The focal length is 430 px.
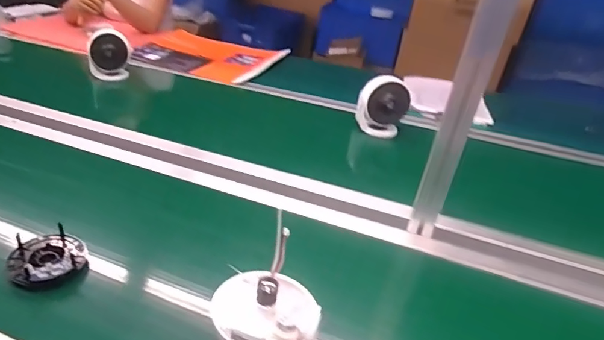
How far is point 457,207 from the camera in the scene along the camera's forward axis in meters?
1.15

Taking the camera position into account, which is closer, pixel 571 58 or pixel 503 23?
pixel 503 23

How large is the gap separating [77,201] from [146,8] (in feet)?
2.69

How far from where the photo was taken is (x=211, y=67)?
1392 millimetres

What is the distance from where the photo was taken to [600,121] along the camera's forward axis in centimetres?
242.7

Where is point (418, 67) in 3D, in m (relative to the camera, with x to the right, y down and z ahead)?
(0.594, -0.526, 2.342)

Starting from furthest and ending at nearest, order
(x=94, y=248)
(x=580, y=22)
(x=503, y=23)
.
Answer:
1. (x=580, y=22)
2. (x=94, y=248)
3. (x=503, y=23)

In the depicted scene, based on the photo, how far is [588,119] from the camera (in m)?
2.46

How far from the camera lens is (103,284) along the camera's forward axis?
60.8cm

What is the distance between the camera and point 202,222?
6.390ft

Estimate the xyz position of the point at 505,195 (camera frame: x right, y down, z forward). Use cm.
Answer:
(49.4, 6.4, 112.3)

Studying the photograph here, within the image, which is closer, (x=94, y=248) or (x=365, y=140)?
(x=365, y=140)

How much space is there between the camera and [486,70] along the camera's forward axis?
1.995ft

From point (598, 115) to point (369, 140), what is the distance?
190.1 centimetres

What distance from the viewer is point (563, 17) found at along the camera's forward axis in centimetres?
229.6

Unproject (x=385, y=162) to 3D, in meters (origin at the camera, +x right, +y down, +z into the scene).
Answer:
(0.208, -0.018, 1.133)

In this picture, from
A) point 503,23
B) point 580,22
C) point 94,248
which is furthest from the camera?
point 580,22

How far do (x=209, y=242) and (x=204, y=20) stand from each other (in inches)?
56.55

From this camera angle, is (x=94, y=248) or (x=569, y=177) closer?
(x=569, y=177)

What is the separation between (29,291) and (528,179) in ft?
3.53

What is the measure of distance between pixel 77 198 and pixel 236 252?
75.9 cm

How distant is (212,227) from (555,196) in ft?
4.44

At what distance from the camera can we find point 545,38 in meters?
2.38
